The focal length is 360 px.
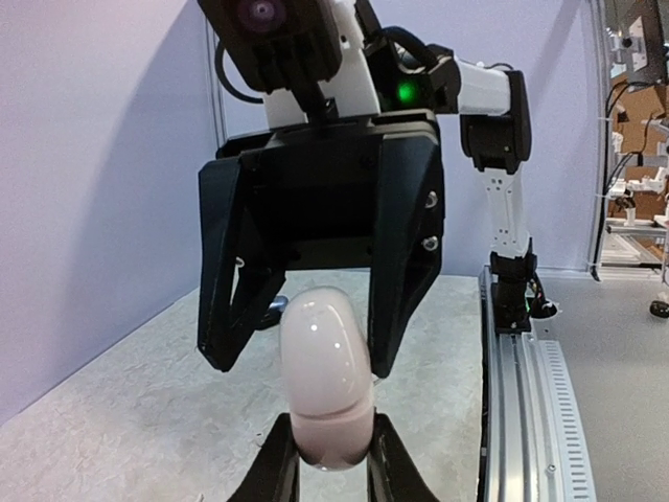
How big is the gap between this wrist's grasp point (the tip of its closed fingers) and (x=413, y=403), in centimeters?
41.3

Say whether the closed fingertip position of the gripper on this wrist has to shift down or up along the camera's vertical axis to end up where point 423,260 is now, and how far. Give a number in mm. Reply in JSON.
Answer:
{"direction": "up", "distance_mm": 47}

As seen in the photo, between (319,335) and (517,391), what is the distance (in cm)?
48.8

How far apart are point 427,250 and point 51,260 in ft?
2.253

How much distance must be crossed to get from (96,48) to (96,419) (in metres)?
0.714

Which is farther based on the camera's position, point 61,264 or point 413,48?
point 61,264

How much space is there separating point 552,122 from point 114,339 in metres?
1.104

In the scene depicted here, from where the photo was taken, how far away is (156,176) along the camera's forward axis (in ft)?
2.567

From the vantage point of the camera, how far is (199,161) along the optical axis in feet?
3.039

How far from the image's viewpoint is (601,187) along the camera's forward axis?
0.670m

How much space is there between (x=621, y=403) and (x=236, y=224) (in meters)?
0.550

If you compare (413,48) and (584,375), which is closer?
(413,48)

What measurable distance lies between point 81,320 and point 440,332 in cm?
70.5

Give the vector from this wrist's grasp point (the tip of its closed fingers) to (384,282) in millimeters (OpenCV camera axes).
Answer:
(14, -42, 6)

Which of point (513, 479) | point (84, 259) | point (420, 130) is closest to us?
point (420, 130)

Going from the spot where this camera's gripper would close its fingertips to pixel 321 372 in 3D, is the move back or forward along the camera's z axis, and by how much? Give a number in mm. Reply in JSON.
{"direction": "back", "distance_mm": 19}

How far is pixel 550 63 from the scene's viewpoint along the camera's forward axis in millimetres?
635

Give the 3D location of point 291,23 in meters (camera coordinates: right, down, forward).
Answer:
(-0.012, -0.068, 0.094)

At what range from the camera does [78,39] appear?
51.3cm

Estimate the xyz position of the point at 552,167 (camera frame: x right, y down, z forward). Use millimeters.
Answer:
(519, -185, 714)

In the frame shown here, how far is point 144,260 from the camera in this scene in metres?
0.761

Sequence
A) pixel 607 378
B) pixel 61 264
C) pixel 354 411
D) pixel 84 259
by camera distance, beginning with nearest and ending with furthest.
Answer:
pixel 354 411 < pixel 607 378 < pixel 61 264 < pixel 84 259

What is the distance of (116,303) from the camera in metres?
0.679

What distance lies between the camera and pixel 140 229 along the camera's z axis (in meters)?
0.745

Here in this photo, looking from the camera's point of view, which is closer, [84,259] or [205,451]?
[205,451]

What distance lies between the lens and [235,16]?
3.58 inches

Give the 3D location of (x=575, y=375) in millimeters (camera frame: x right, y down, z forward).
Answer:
(375, 199, 434)
